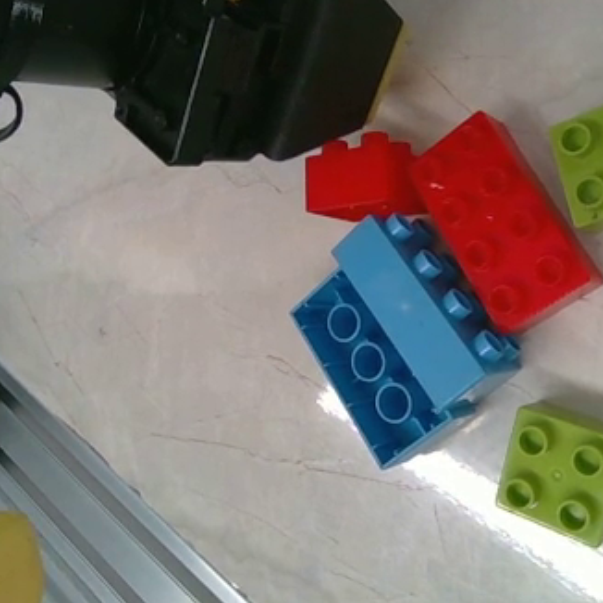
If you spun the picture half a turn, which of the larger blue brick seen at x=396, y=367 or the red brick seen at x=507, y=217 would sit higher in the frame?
the larger blue brick
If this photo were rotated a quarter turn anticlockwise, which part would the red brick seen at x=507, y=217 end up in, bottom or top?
top
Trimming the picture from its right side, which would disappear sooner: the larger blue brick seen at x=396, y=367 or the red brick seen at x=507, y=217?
the red brick
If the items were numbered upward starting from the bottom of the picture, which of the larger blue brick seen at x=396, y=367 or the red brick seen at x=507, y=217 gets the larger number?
the red brick
